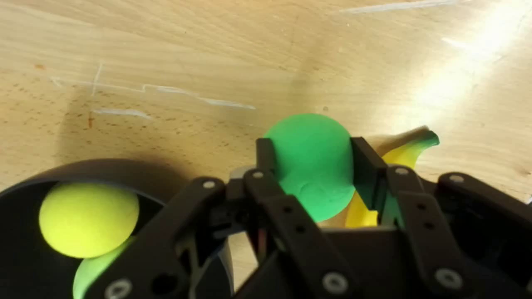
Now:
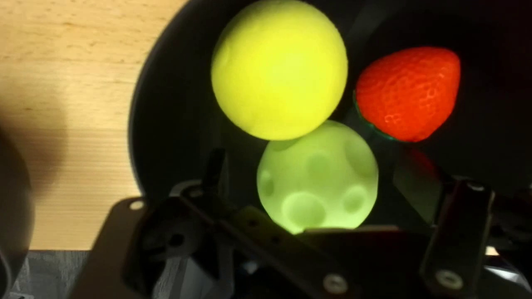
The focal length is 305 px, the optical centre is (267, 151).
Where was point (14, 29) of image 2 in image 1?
out of view
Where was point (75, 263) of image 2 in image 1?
out of view
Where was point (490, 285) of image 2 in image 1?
on the gripper
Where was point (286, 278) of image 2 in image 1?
on the gripper
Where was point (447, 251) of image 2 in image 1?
on the gripper
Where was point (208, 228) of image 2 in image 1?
on the gripper
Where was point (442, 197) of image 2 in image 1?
on the gripper
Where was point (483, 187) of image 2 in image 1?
on the gripper
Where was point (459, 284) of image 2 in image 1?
on the gripper
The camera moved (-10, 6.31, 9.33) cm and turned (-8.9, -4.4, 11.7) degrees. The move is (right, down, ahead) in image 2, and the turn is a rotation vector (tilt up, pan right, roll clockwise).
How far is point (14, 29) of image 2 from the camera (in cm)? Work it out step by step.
Match in image 1: out of view, so can't triangulate
Depth by eye: about 16.4 cm
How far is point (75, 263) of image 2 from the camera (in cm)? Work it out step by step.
Match in image 1: out of view, so can't triangulate
Depth by eye: about 174.6 cm
